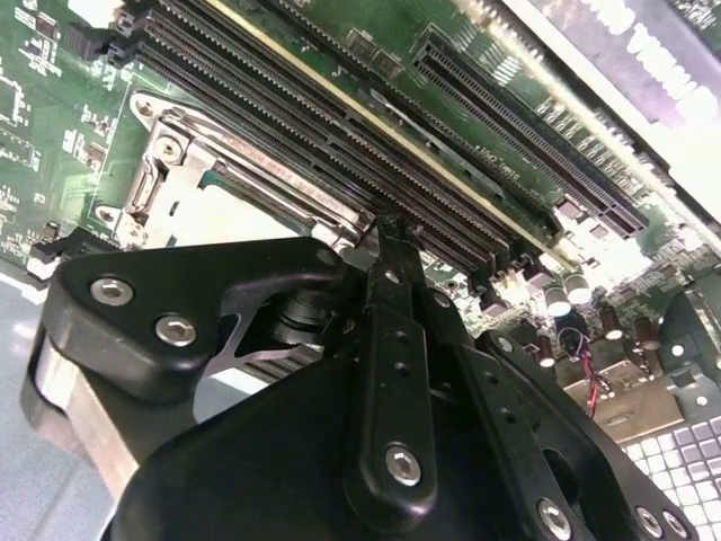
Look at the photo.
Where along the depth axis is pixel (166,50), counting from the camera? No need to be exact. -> around 13 cm
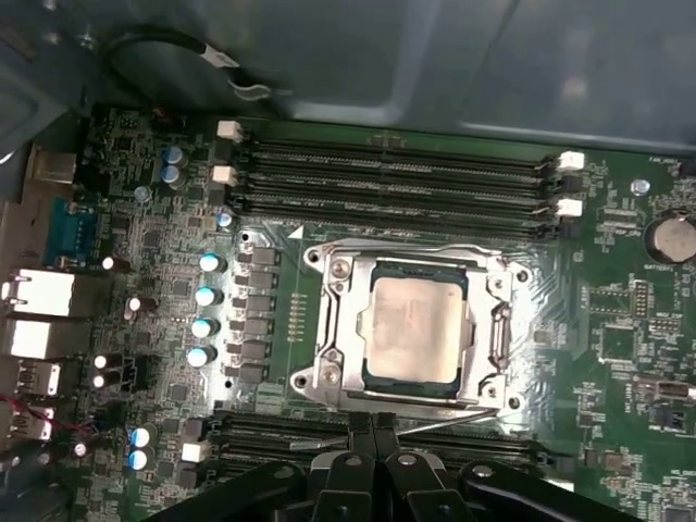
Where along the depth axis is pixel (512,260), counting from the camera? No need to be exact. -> around 19 cm
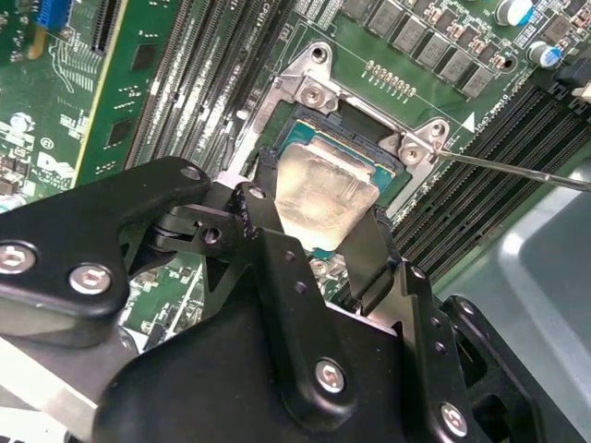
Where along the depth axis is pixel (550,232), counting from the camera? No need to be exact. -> around 16 cm
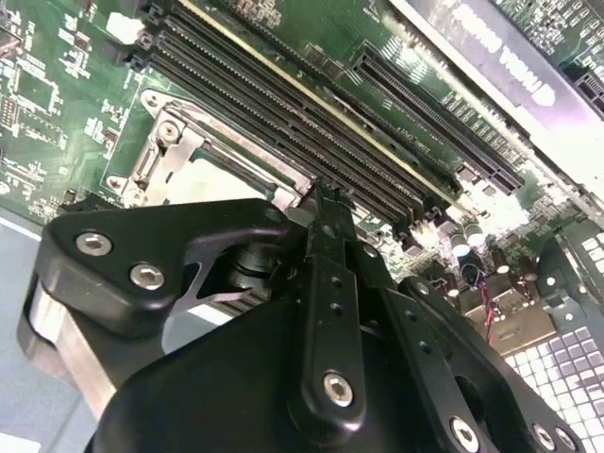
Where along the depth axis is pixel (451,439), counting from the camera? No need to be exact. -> around 6 cm
